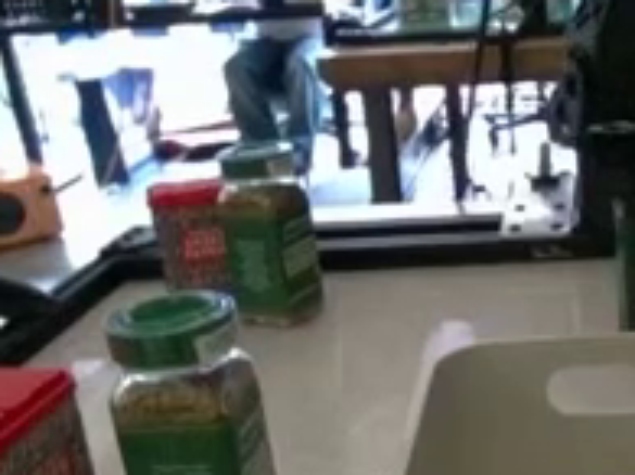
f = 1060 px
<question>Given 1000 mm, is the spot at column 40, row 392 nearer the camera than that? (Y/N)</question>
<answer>Y</answer>
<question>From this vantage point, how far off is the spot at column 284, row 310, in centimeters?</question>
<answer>around 71.6 cm</answer>
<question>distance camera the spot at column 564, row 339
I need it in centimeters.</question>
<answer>around 37.7 cm</answer>
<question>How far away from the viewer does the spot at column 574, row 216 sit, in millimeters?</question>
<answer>around 746 mm</answer>
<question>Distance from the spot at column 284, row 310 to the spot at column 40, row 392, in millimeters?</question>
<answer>around 301 mm</answer>
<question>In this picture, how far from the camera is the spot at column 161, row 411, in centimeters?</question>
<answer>around 39.2 cm</answer>
